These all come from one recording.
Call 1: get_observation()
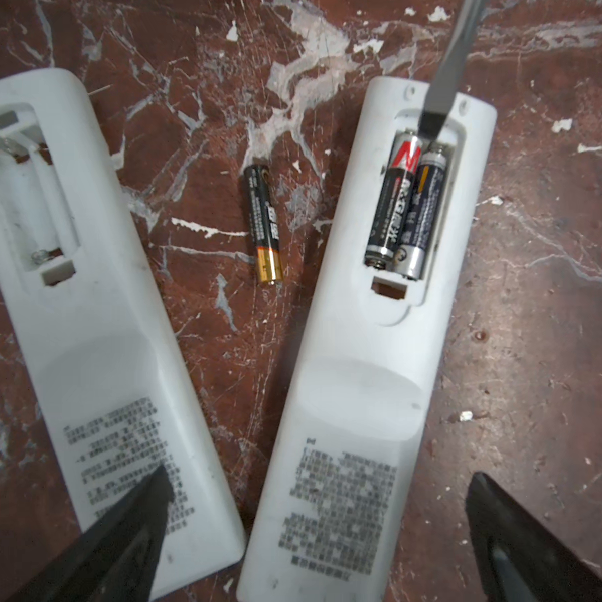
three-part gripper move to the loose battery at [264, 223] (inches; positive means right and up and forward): [-0.7, 2.1, 2.6]
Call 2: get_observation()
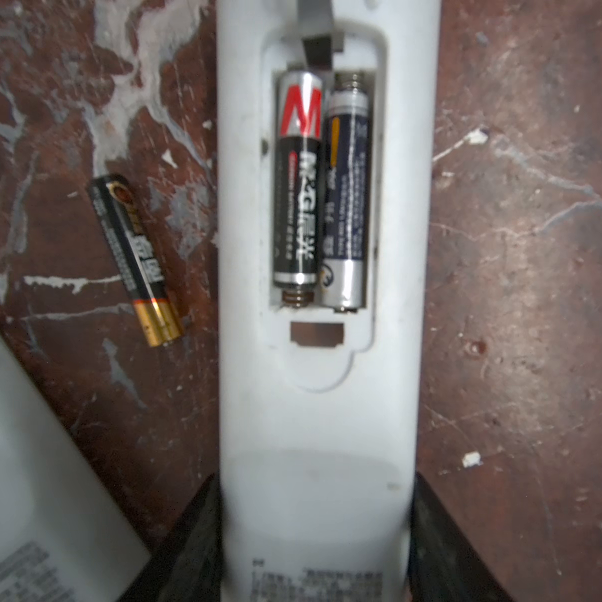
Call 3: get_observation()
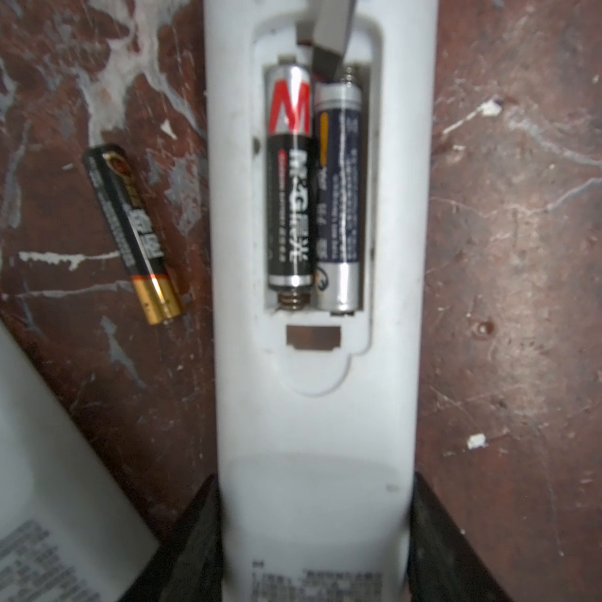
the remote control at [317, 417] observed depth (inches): 2.9
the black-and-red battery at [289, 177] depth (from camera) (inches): 2.7
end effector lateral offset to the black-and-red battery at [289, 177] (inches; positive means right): -0.2
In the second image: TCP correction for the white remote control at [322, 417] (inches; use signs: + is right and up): [0.1, 1.3]
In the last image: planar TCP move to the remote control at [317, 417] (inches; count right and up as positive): [0.0, 1.3]
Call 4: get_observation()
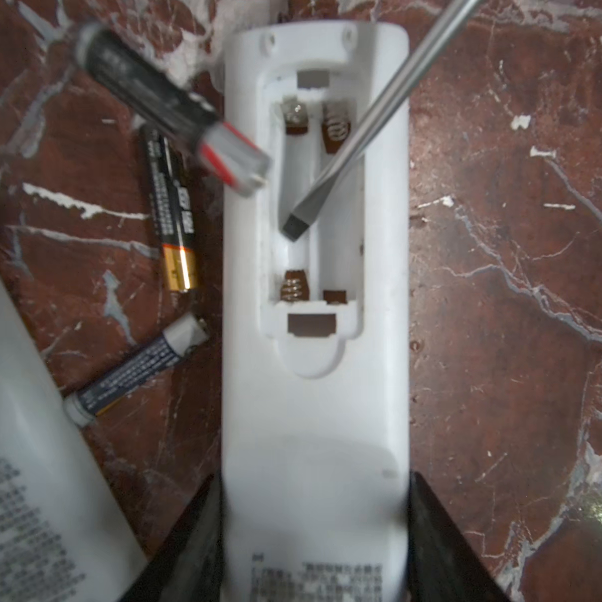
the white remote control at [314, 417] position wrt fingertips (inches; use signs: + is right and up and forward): [0.0, 1.1, 0.0]
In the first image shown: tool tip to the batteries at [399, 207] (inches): 3.5
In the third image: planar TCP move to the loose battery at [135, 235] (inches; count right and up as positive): [-1.7, 2.5]
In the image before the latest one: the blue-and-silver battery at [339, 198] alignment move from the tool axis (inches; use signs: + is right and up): [0.2, 2.9]
